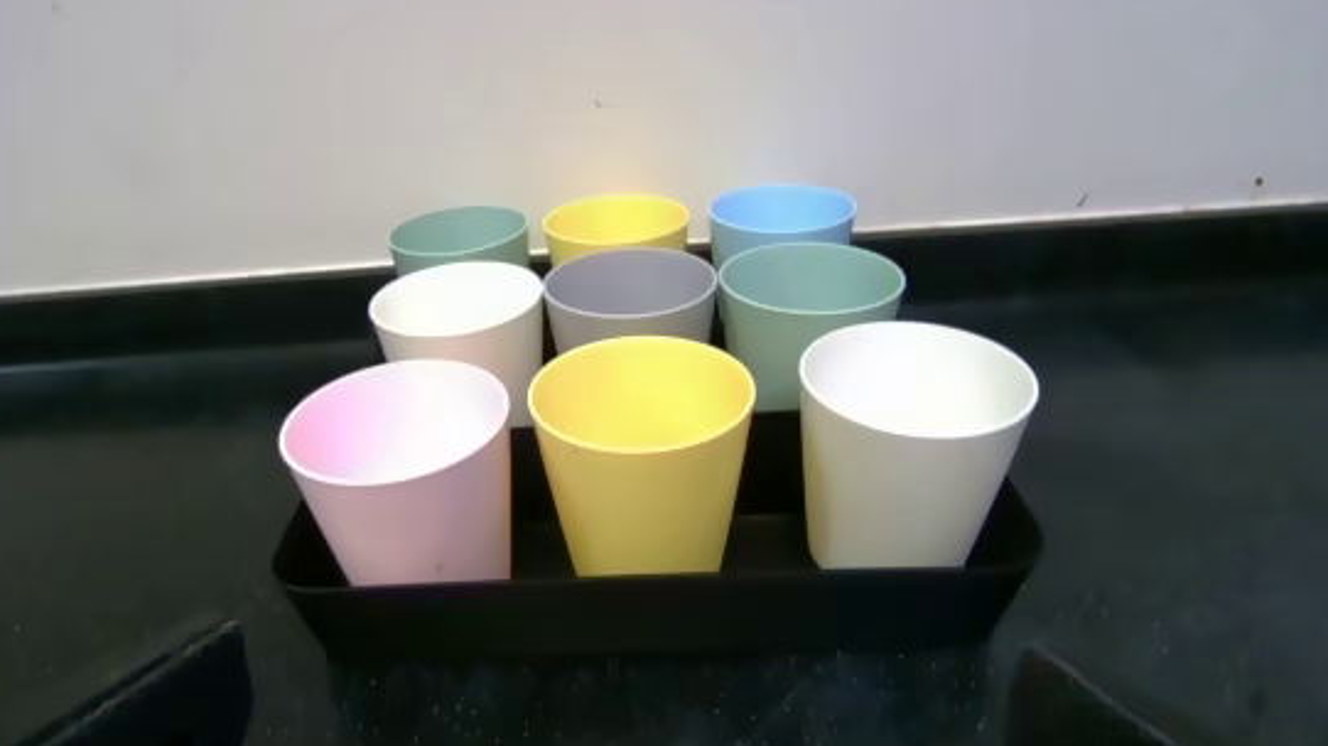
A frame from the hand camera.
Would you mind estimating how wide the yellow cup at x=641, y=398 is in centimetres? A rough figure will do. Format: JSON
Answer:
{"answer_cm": 6}
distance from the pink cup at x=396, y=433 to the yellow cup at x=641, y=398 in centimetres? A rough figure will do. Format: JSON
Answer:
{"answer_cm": 9}
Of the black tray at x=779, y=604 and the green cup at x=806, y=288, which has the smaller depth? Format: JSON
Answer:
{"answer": "black tray"}
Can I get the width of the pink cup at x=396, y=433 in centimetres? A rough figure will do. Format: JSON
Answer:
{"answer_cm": 7}
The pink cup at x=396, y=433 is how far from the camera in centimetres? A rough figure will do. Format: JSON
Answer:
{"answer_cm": 29}
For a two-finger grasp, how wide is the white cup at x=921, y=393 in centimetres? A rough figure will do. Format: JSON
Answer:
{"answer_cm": 6}
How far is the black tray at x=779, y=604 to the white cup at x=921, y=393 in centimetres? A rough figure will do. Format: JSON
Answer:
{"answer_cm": 9}
